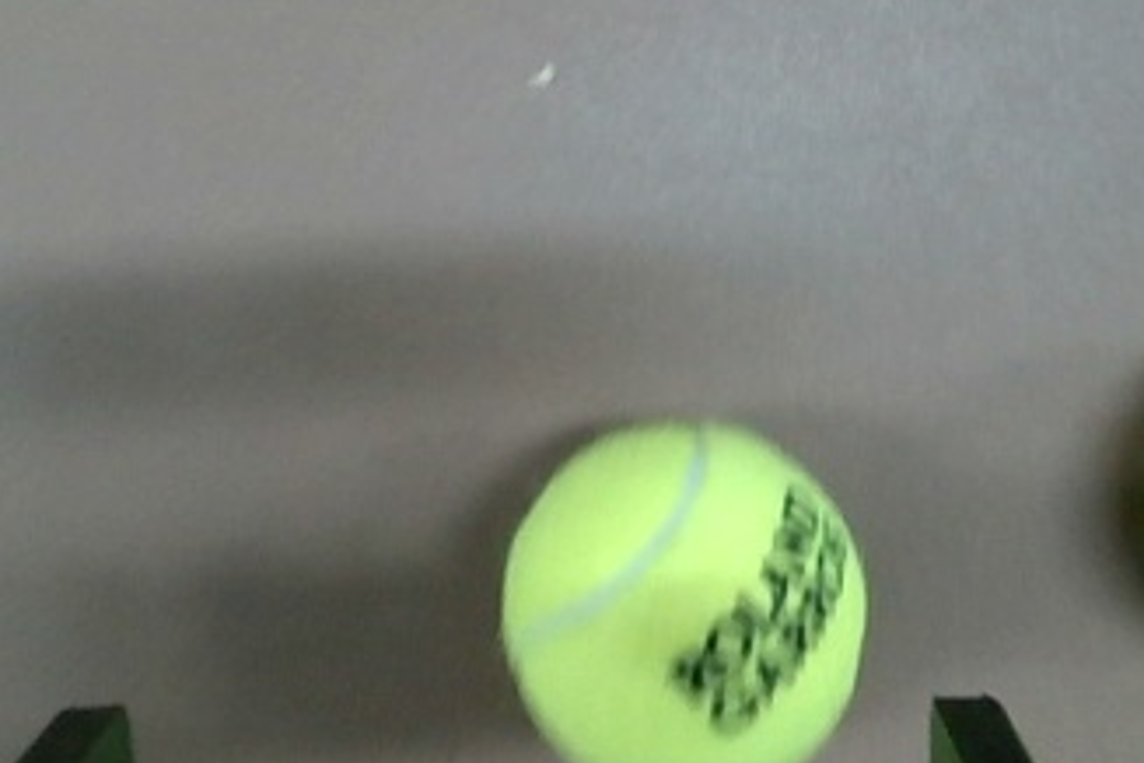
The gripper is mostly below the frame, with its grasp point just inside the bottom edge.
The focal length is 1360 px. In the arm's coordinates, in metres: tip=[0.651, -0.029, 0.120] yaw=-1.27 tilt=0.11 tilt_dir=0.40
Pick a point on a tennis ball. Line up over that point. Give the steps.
Tennis ball: at (680, 617)
Spot straight below the gripper: (562, 581)
Error right in the picture ≈ 0.021 m
Error up in the picture ≈ -0.004 m
Picture right, in the arm's axes = (cos(yaw), sin(yaw)) = (cos(-1.27), sin(-1.27)) = (0.296, -0.955)
Picture up, in the arm's axes = (-sin(yaw), cos(yaw)) = (0.955, 0.296)
Move = error right × picture right + error up × picture up = 0.021 × (0.296, -0.955) + (-0.004) × (0.955, 0.296) = (0.002, -0.021) m
Goal = tip + move = (0.651, -0.029) + (0.002, -0.021) = (0.653, -0.050) m
Distance to move = √(0.002² + (-0.021)²) = 0.021 m
Lined up already (within 0.02 m)? 0.021 ≥ 0.02, so no
